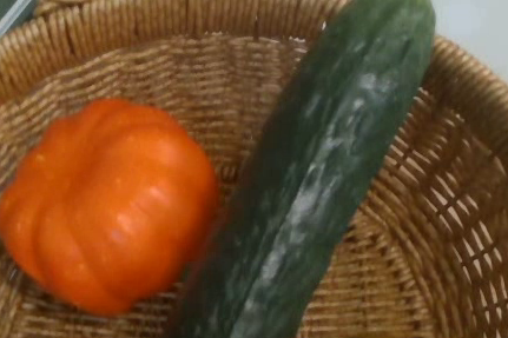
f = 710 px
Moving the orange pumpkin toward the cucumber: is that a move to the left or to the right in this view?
Right.

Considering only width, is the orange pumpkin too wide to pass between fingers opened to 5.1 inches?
No.

